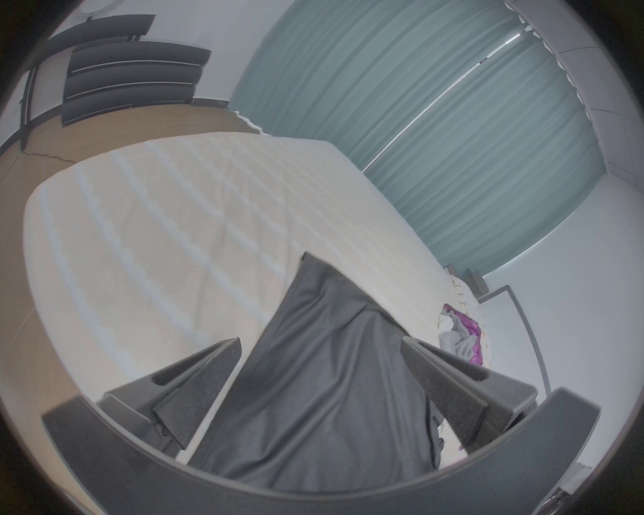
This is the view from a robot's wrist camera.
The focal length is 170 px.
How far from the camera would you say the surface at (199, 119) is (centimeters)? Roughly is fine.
Looks like 100cm.
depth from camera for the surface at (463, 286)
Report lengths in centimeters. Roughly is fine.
Maybe 120cm.
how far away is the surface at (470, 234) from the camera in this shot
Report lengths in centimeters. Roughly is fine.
Approximately 134cm.
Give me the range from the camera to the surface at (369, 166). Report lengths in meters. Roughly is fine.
Looks like 1.37m.
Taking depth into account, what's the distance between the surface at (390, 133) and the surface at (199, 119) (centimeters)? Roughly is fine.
Around 158cm.
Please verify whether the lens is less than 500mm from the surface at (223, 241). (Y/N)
Y.
